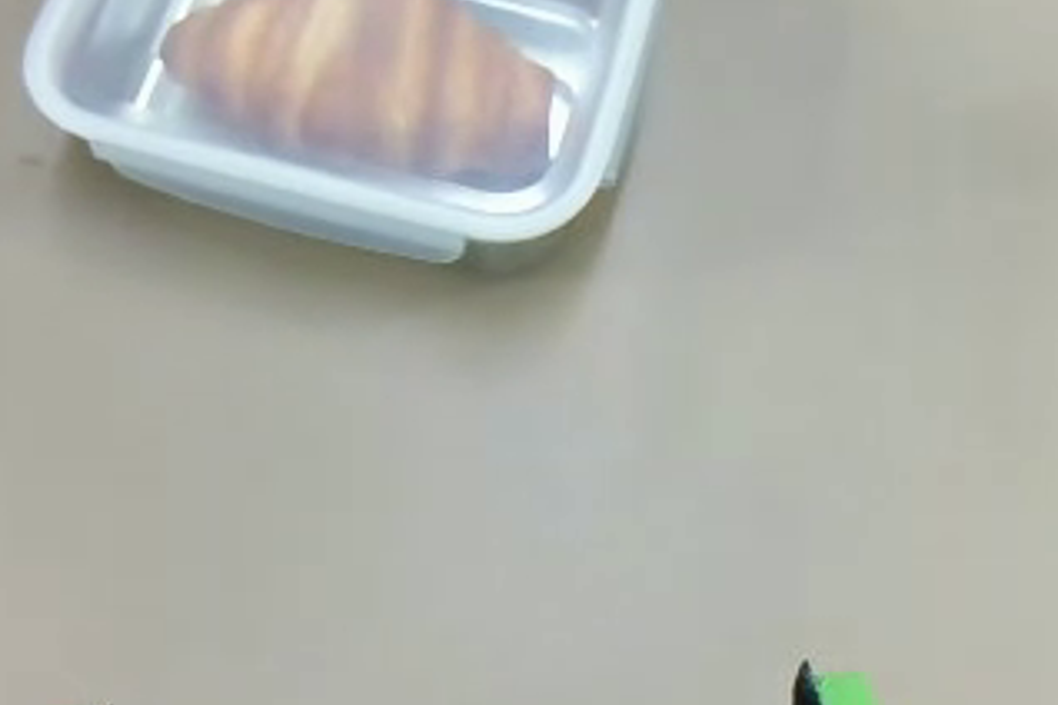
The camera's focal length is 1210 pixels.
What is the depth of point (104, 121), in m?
0.376
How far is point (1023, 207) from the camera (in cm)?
40.9
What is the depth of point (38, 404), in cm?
40.3
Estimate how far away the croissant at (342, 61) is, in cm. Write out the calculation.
Actual span ≈ 13.6 cm
Edge pixels: (170, 32), (551, 97)
Span in the image = √((551 − 170)² + (97 − 32)²) = 387 px
Distance from the camera = focal length × actual span ÷ span in the image = 1210 × 13.6 ÷ 387 = 42.5 cm
